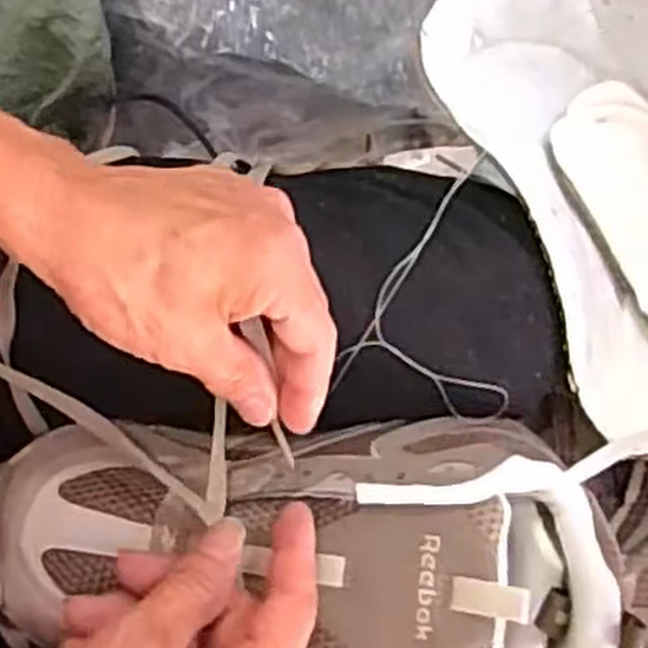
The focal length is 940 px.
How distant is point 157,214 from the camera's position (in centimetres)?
29.1

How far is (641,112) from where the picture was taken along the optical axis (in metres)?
0.435

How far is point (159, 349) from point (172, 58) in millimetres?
410

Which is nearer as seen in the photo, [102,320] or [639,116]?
[102,320]

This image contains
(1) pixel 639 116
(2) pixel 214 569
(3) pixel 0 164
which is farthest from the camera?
(1) pixel 639 116

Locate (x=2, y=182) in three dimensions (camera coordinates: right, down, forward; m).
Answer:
(-0.099, -0.044, 0.280)

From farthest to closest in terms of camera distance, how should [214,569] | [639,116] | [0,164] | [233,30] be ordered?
1. [233,30]
2. [639,116]
3. [214,569]
4. [0,164]

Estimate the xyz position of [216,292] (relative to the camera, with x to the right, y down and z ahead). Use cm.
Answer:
(-3.4, -1.0, 29.2)

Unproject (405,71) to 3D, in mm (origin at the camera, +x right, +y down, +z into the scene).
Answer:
(61, -189, 700)

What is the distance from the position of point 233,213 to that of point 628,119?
22.3 centimetres

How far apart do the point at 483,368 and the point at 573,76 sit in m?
0.161

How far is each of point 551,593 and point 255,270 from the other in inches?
6.93

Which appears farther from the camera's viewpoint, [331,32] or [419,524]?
[331,32]

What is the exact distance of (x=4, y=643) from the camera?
1.282 feet

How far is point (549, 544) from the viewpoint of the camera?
0.380 meters

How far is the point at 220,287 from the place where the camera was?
291 millimetres

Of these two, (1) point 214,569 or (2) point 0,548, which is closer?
(1) point 214,569

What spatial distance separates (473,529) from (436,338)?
0.072 m

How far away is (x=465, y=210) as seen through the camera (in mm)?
376

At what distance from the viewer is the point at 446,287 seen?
0.367 metres

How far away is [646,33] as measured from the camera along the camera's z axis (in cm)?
42.3

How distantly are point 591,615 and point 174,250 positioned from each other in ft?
0.665

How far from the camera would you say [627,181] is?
435 millimetres
